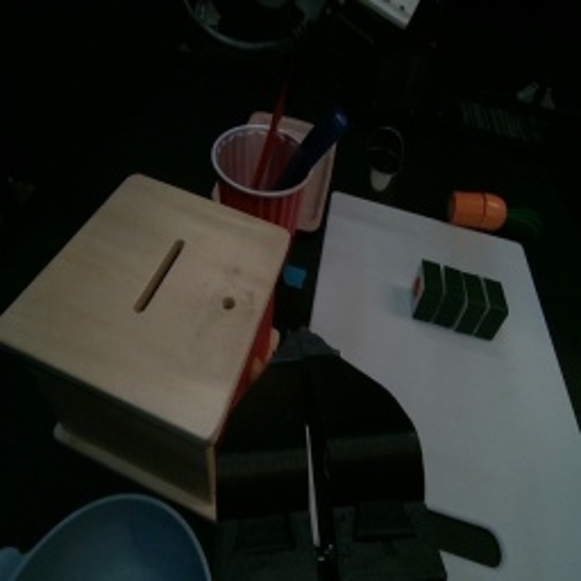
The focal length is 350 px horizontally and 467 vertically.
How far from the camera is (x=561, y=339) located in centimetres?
41.1

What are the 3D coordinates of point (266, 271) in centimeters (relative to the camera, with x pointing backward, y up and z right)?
(-26.5, 1.5, -1.8)

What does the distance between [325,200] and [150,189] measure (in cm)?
27.0

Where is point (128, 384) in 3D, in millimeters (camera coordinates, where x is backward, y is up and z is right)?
(-206, -39, -96)

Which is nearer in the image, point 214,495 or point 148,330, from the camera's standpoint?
point 214,495

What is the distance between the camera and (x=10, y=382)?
12.25 inches

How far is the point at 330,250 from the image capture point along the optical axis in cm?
44.7

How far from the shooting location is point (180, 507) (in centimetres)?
27.1

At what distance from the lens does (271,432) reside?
7.9 cm

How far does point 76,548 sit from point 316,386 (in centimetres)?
21.4

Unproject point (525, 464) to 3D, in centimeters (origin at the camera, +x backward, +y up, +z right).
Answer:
(-31.9, -11.5, 21.6)

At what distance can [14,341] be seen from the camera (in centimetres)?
21.4

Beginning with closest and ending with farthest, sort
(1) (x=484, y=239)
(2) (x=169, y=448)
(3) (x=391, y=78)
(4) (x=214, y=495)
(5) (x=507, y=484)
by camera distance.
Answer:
(4) (x=214, y=495) < (2) (x=169, y=448) < (5) (x=507, y=484) < (1) (x=484, y=239) < (3) (x=391, y=78)

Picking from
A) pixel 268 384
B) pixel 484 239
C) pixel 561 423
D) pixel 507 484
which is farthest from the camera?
pixel 484 239

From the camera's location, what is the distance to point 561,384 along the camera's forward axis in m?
0.373

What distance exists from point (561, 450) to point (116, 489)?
401 mm

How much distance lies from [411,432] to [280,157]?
0.347m

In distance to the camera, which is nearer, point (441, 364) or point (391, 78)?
point (441, 364)

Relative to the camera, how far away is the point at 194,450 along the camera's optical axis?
0.210 metres

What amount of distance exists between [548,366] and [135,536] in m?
0.425

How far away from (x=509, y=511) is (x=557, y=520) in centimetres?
4.1

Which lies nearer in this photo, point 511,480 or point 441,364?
point 511,480

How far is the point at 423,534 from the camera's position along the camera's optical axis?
67mm
